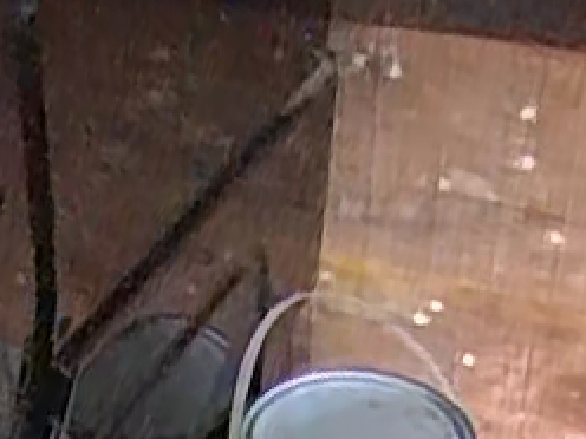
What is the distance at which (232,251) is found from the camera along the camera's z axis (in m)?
0.932

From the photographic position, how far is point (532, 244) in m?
0.909

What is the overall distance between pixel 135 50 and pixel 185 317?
0.606 ft

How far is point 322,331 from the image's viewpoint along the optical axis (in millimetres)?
991

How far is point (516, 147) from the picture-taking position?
2.895 ft

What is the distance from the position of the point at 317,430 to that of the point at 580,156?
238mm

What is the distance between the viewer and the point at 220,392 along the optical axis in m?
0.840

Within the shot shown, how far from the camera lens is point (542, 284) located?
917 millimetres

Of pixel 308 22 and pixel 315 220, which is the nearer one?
pixel 308 22

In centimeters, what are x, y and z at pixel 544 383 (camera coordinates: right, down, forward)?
(17.6, 11.6, 94.8)

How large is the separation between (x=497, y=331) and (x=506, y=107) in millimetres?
164

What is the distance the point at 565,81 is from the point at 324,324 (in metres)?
0.256

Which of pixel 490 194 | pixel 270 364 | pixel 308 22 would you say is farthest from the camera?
pixel 270 364

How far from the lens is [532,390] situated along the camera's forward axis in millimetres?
953

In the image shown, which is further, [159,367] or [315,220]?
[315,220]

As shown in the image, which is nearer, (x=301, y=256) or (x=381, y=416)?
(x=381, y=416)

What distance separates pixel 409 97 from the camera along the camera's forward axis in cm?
88.7

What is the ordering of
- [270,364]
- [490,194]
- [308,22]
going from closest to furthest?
1. [308,22]
2. [490,194]
3. [270,364]

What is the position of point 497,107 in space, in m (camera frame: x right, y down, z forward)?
(0.128, -0.070, 0.873)

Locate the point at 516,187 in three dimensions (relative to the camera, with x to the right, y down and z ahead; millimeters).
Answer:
(144, -20, 892)

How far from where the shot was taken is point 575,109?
84.6 cm

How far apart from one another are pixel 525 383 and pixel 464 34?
25.6 centimetres

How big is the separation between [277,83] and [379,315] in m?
0.208
